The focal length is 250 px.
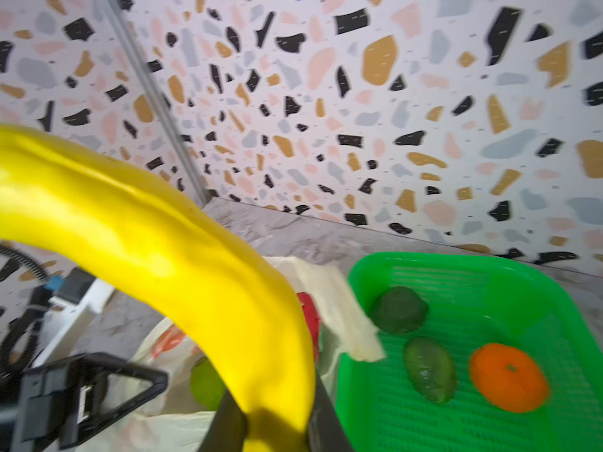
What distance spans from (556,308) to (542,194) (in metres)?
0.181

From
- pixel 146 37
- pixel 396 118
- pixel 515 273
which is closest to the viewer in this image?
pixel 515 273

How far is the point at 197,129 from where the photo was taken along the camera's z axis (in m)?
0.689

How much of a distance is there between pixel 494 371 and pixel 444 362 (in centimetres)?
5.7

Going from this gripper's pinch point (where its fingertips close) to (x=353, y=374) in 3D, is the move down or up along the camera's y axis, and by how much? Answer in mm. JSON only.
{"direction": "down", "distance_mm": 127}

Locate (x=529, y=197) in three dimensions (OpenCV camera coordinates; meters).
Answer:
(0.367, -0.044, 0.455)

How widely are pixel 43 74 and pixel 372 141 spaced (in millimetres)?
682

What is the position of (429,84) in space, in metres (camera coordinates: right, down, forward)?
(0.194, -0.205, 0.412)

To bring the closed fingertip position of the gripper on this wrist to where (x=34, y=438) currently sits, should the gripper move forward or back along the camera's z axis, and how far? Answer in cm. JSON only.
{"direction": "forward", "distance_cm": 7.6}

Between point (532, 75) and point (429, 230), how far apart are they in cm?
29.0

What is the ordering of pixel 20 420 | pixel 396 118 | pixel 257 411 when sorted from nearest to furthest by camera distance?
pixel 257 411 → pixel 20 420 → pixel 396 118

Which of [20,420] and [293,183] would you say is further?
[293,183]

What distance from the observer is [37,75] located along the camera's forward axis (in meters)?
0.458

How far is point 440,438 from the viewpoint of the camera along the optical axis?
13.47 inches

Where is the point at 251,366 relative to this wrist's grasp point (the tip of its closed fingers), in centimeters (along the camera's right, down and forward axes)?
(-0.3, -1.4, -2.6)

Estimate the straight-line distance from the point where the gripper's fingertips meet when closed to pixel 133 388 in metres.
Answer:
0.246

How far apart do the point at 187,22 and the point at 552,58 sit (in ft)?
1.976

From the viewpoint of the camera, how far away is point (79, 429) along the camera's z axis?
0.651 feet

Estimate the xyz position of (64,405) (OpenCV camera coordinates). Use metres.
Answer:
(-0.200, 0.142, 0.194)

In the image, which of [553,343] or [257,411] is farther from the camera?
[553,343]

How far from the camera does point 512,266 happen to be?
1.279ft

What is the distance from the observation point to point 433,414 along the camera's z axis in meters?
0.360

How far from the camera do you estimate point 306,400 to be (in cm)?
6.9

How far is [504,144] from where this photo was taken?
1.386 ft

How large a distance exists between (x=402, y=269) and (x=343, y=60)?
342 mm

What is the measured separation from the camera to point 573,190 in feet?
1.393

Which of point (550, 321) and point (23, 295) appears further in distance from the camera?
point (23, 295)
